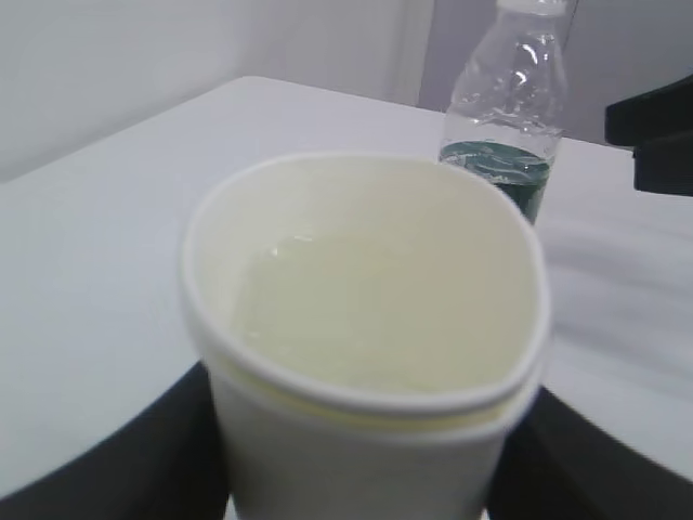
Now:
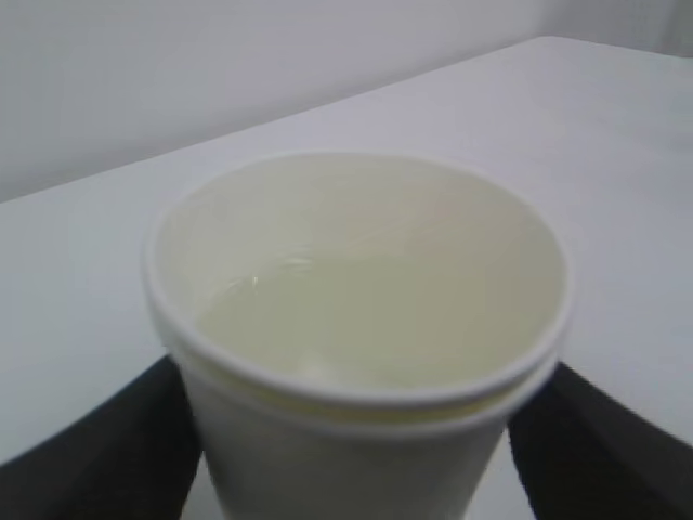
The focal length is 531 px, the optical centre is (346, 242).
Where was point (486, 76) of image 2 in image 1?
[144, 150]
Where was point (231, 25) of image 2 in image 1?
out of view
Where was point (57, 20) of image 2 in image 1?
out of view
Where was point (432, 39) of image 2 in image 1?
[68, 107]
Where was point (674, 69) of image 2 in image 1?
[357, 119]
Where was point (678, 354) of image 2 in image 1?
out of view
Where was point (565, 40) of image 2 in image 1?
[261, 81]
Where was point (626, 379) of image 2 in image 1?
out of view
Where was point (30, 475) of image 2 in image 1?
on the gripper
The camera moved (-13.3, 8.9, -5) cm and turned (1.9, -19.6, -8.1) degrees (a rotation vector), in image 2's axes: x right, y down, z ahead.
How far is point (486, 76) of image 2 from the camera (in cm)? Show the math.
Same point in image 1: (144, 150)
Lens distortion: small
Corrected for the turn = (144, 150) rotated by (-1.9, 19.6, 8.1) degrees = (347, 160)
Disparity in x = 347 - 486 = -139 px
Pixels from centre = 347 - 346 = 1 px
Depth = (focal length * move right - pixels from centre * move ahead) / disparity = (531 * (-13.3) - 1 * (-5)) / (-139) = (-7062.3 - (-5)) / (-139) = -7057.3 / (-139) = 50.8 cm
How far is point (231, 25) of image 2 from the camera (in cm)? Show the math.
Same point in image 1: out of view, so can't triangulate
Estimated depth ≈ 34.8 cm
